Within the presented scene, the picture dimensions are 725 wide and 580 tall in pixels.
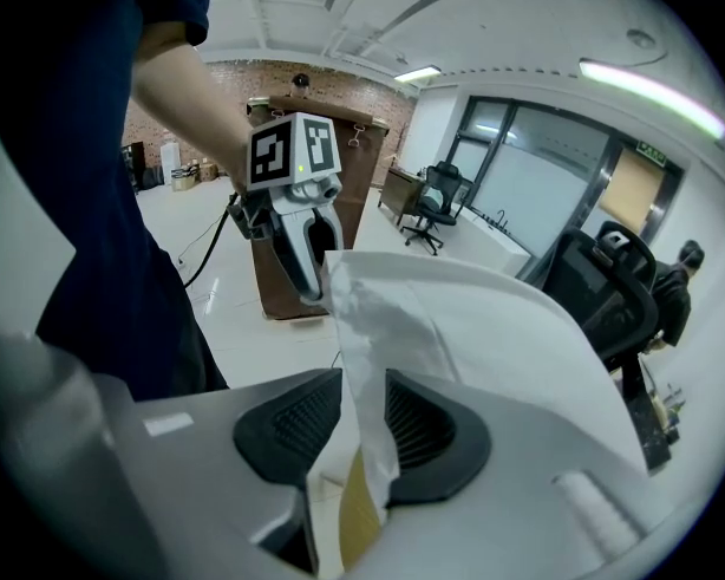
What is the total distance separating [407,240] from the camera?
85.90 inches

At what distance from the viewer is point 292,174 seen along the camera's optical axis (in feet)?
0.41

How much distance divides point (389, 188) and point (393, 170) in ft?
0.98

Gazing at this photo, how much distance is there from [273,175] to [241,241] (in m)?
1.82

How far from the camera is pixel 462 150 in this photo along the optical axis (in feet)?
8.38

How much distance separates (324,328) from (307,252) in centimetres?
97.4

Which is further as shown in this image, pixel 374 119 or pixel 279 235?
pixel 374 119

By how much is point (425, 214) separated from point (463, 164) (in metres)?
1.93

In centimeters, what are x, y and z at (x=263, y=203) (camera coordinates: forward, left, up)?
(14.6, 9.4, 8.1)

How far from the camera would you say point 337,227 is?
0.759 feet

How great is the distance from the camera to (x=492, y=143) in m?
1.95

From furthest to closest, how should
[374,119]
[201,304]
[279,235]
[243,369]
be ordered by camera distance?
[201,304]
[243,369]
[374,119]
[279,235]

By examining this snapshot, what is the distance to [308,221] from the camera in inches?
7.39

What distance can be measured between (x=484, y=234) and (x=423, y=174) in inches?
50.08

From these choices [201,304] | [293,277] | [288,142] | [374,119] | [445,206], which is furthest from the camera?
[445,206]

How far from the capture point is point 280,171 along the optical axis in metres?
0.13

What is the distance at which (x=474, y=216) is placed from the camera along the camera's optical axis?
7.491 feet

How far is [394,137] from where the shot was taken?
10.784ft

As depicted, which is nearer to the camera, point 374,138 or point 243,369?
point 374,138

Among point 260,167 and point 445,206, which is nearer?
point 260,167

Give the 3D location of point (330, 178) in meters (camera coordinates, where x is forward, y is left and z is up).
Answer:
(0.179, 0.037, 0.125)

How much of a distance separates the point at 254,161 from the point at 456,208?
8.423 ft

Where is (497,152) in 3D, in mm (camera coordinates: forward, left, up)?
(1977, -2169, 2188)
